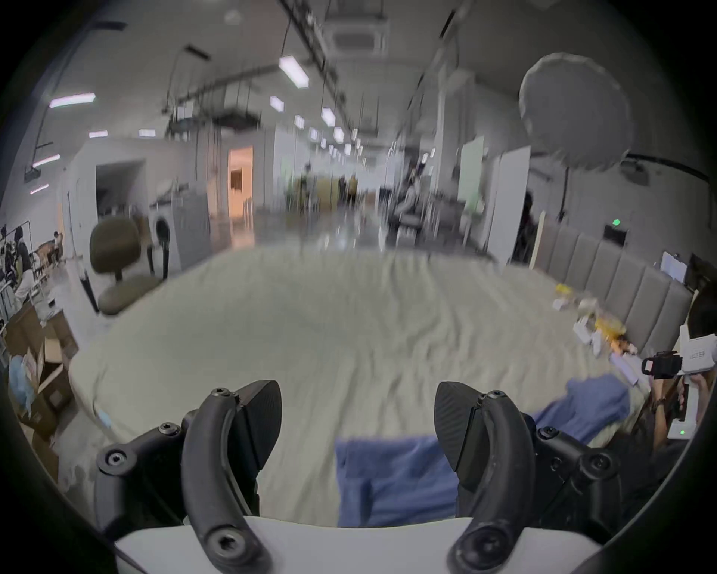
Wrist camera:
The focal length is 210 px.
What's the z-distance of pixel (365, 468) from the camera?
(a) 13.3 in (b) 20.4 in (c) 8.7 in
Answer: (c) 8.7 in
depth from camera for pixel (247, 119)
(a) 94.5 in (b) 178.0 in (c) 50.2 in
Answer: (b) 178.0 in
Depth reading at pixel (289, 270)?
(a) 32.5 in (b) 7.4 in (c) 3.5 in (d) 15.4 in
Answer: (a) 32.5 in
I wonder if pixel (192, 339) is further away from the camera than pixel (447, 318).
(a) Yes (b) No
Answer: (b) No
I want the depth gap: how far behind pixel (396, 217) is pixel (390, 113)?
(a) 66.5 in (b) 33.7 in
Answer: (a) 66.5 in
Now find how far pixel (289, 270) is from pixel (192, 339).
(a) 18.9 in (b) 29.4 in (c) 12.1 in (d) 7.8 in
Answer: (a) 18.9 in
